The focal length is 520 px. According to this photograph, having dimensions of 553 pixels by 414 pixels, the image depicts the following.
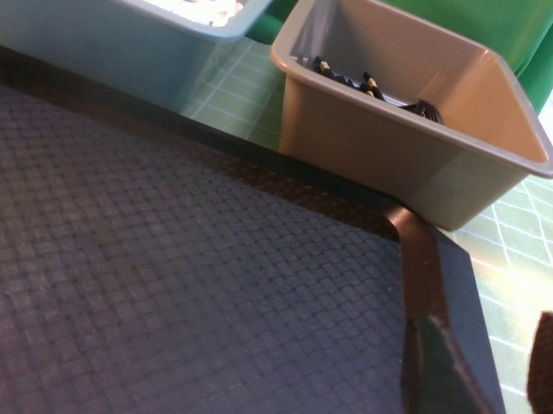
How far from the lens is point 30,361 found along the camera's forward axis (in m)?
0.233

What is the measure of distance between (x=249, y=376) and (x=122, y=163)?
17.8cm

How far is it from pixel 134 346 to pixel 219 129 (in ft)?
0.736

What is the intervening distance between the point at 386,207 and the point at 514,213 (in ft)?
0.526

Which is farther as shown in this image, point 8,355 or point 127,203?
point 127,203

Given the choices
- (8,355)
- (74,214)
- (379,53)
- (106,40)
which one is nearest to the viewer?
(8,355)

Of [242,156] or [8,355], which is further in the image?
[242,156]

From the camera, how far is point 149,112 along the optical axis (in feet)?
1.353

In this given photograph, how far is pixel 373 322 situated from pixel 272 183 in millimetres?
137

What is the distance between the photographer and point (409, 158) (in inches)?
15.25

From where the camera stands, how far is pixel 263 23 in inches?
24.28

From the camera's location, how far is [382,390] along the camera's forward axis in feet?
0.925

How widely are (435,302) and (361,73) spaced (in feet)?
1.284

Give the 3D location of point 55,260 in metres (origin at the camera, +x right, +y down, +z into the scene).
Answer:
(-0.116, 0.028, 0.281)

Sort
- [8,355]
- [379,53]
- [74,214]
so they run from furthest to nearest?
[379,53] → [74,214] → [8,355]

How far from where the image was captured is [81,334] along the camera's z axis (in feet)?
0.827

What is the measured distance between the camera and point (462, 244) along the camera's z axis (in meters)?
0.424

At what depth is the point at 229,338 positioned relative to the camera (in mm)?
277

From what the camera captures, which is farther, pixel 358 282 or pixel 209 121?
pixel 209 121

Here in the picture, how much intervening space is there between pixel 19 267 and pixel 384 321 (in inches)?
8.21

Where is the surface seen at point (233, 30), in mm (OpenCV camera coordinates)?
(-30, -125, 373)

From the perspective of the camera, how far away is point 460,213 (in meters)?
0.421

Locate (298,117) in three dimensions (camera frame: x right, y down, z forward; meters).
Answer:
(0.017, -0.067, 0.390)
